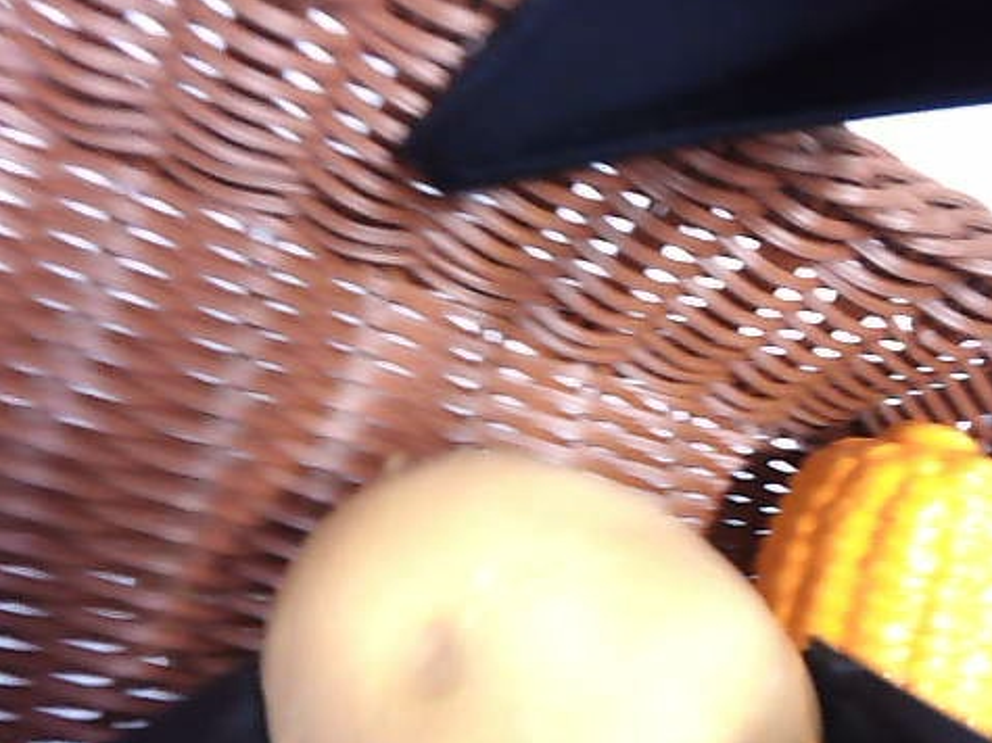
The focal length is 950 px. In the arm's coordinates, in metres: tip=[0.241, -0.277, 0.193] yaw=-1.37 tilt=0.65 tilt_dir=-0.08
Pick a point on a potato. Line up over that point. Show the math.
Potato: pixel (544, 731)
Going straight down, the gripper lands at: (547, 670)
Gap right in the picture ~ -0.009 m
Gap up in the picture ~ -0.008 m
Picture right, in the arm's axes = (cos(yaw), sin(yaw)) = (cos(-1.37), sin(-1.37)) = (0.199, -0.980)
Picture up, in the arm's axes = (-sin(yaw), cos(yaw)) = (0.980, 0.199)
Move = gap right * picture right + gap up * picture up = -0.009 * (0.199, -0.980) + (-0.008) * (0.980, 0.199) = (-0.010, 0.007) m
New position = tip + move = (0.241, -0.277) + (-0.010, 0.007) = (0.231, -0.270) m
Distance to move = sqrt((-0.010)**2 + 0.007**2) = 0.012 m
Lined up to begin with (within 0.02 m)? 0.012 < 0.02, so yes
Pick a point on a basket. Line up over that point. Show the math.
Basket: pixel (117, 395)
Going straight down, the gripper lands at: (547, 670)
Gap right in the picture ~ -0.069 m
Gap up in the picture ~ 0.049 m
Picture right, in the arm's axes = (cos(yaw), sin(yaw)) = (cos(-1.37), sin(-1.37)) = (0.199, -0.980)
Picture up, in the arm's axes = (-sin(yaw), cos(yaw)) = (0.980, 0.199)
Move = gap right * picture right + gap up * picture up = -0.069 * (0.199, -0.980) + 0.049 * (0.980, 0.199) = (0.034, 0.077) m
New position = tip + move = (0.241, -0.277) + (0.034, 0.077) = (0.275, -0.200) m
Distance to move = sqrt(0.034**2 + 0.077**2) = 0.084 m
Lined up to begin with (within 0.02 m)? 0.084 >= 0.02, so no
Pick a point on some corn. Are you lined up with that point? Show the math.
Corn: pixel (919, 564)
Going straight down, the gripper lands at: (547, 670)
Gap right in the picture ~ 0.081 m
Gap up in the picture ~ 0.023 m
Picture right, in the arm's axes = (cos(yaw), sin(yaw)) = (cos(-1.37), sin(-1.37)) = (0.199, -0.980)
Picture up, in the arm's axes = (-sin(yaw), cos(yaw)) = (0.980, 0.199)
Move = gap right * picture right + gap up * picture up = 0.081 * (0.199, -0.980) + 0.023 * (0.980, 0.199) = (0.039, -0.075) m
New position = tip + move = (0.241, -0.277) + (0.039, -0.075) = (0.280, -0.352) m
Distance to move = sqrt(0.039**2 + (-0.075)**2) = 0.085 m
Lined up (within 0.02 m)? 0.085 >= 0.02, so no
